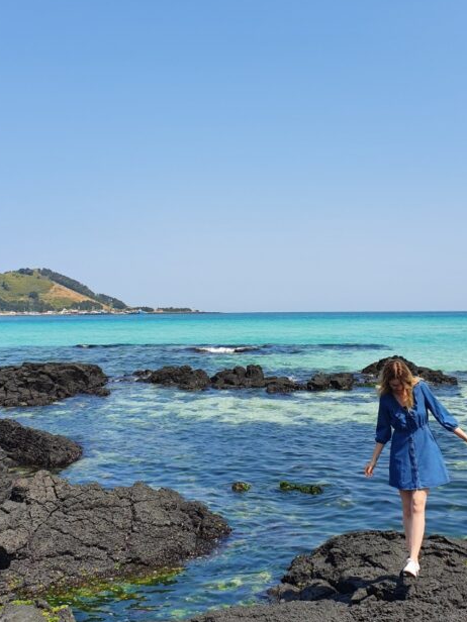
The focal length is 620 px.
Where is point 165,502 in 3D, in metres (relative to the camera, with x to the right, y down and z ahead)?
(-1.31, 3.70, 12.09)

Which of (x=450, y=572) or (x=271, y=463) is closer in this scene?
(x=450, y=572)

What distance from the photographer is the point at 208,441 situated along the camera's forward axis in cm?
2112

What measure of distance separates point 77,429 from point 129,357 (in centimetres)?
3868

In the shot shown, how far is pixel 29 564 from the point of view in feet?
33.1

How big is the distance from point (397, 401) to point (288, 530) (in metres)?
4.79

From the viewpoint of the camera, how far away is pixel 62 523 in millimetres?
11251

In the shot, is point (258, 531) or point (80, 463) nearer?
point (258, 531)

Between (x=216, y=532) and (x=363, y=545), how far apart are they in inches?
126

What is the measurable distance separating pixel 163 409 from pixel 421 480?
21781mm

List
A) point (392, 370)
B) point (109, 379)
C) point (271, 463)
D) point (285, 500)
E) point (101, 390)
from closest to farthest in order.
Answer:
point (392, 370) < point (285, 500) < point (271, 463) < point (101, 390) < point (109, 379)

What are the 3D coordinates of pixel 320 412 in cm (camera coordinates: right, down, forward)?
(384, 451, 2767)

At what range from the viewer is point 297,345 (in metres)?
78.5

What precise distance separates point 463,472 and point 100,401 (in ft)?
68.2

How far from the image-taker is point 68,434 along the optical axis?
23.1 metres

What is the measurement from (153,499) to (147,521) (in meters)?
0.77

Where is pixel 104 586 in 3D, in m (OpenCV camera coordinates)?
(-1.97, 4.22, 9.63)

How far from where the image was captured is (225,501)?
547 inches

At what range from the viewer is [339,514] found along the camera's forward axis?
41.6 feet

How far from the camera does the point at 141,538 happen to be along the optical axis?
1101 cm

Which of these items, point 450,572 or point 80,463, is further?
point 80,463

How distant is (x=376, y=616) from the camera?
715 centimetres

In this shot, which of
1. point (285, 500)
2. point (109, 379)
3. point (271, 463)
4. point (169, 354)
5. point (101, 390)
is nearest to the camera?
point (285, 500)
